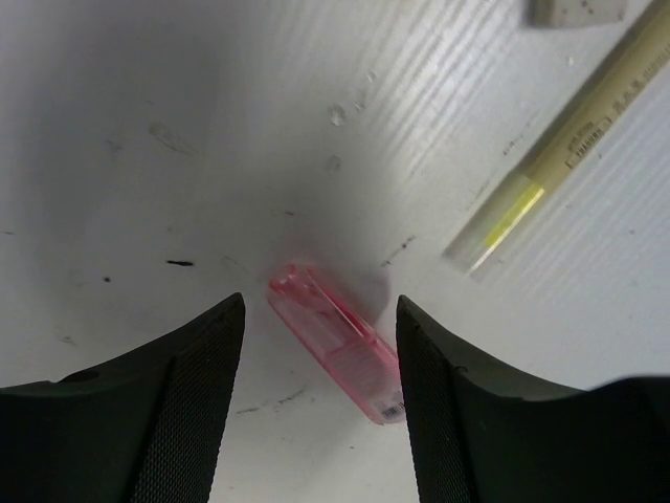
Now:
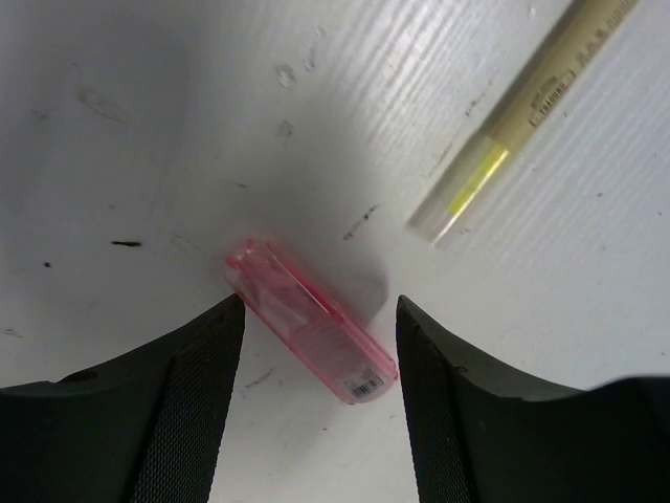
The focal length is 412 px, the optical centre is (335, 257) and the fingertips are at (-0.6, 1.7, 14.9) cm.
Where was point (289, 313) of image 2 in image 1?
[326, 335]
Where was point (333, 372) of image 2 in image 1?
[364, 393]
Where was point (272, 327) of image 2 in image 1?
[308, 347]
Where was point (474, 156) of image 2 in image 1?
[511, 194]
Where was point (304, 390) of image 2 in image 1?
[335, 408]
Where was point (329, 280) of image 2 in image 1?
[364, 304]
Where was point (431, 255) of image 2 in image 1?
[465, 284]
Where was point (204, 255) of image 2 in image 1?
[250, 277]
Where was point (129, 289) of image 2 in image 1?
[178, 305]
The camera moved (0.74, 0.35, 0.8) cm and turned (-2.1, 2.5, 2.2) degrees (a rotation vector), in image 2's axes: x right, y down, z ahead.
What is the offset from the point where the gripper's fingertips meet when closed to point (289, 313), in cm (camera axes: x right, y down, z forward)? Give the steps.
In image 1: (326, 335)
Lens distortion: small
Corrected for the turn = (326, 335) rotated by (2.1, -2.5, -2.2) degrees = (311, 320)
Shift in x = 311 - 289 = 22 px
Pixels from centre = 311 - 335 = -24 px
Depth = (focal length * move right - pixels from centre * move ahead) / shift = (412 * 0.74 - (-24) * 0.8) / 22 = (304.88 - (-19.2)) / 22 = 324.08 / 22 = 14.7 cm
Right of the camera = (x - centre x) * depth / focal length = (289 - 335) * 14.7 / 412 = -1.6 cm
Down from the camera = (y - centre y) * depth / focal length = (313 - 257) * 14.7 / 412 = 2.0 cm
Offset = (right, down, depth) - fingertips = (-1.6, 2.0, 14.7) - (-0.6, 1.7, 14.9) = (-1.0, 0.3, -0.2) cm
Would the fingertips close on that exact spot? yes
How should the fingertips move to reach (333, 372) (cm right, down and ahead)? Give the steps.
In image 1: (364, 393)
Lens distortion: small
Corrected for the turn = (364, 393) rotated by (2.1, -2.5, -2.2) degrees = (351, 375)
Shift in x = 351 - 333 = 18 px
Pixels from centre = 351 - 335 = 16 px
Depth = (focal length * move right - pixels from centre * move ahead) / shift = (412 * 0.74 - 16 * 0.8) / 18 = (304.88 - 12.8) / 18 = 292.08 / 18 = 16.2 cm
Right of the camera = (x - centre x) * depth / focal length = (333 - 335) * 16.2 / 412 = -0.1 cm
Down from the camera = (y - centre y) * depth / focal length = (372 - 257) * 16.2 / 412 = 4.5 cm
Offset = (right, down, depth) - fingertips = (-0.1, 4.5, 16.2) - (-0.6, 1.7, 14.9) = (0.5, 2.8, 1.3) cm
Would the fingertips close on that exact spot? no
